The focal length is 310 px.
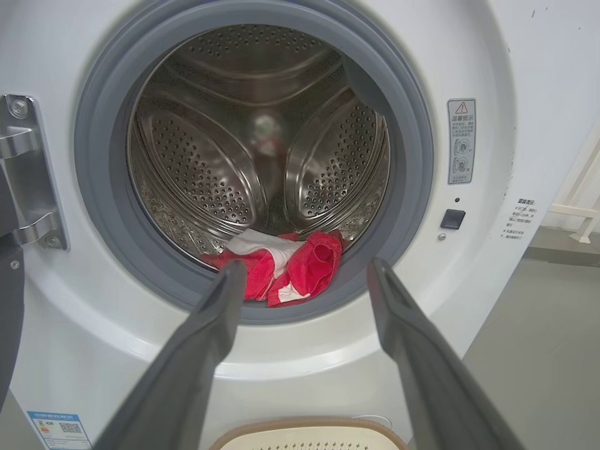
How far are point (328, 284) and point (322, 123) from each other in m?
0.362

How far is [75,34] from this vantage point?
9.03 inches

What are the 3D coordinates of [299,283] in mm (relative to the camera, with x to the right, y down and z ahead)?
(0, 77, 391)

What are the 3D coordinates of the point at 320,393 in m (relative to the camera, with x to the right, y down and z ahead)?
(0.031, 0.243, 0.420)

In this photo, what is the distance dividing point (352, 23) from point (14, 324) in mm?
379

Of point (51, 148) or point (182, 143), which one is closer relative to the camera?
point (51, 148)

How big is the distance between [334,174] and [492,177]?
1.248ft

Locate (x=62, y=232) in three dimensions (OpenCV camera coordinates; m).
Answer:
(-0.233, 0.008, 0.294)

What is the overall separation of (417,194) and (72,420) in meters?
0.546

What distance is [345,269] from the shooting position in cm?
38.0

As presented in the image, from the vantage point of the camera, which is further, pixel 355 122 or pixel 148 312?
pixel 355 122

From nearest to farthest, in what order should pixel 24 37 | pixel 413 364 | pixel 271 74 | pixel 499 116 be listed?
1. pixel 413 364
2. pixel 24 37
3. pixel 499 116
4. pixel 271 74

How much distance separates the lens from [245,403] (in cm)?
41.2

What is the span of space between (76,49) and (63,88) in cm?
3.3

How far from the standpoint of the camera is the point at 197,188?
0.684m

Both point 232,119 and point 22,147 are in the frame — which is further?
point 232,119

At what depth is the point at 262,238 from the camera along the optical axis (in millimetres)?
492

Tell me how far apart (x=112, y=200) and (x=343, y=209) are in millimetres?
490

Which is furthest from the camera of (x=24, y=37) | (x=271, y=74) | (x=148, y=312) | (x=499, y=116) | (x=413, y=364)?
(x=271, y=74)

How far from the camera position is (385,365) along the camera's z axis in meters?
0.406

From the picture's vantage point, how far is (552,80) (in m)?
0.256

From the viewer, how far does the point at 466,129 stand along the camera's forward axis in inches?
11.35

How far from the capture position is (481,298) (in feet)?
1.196
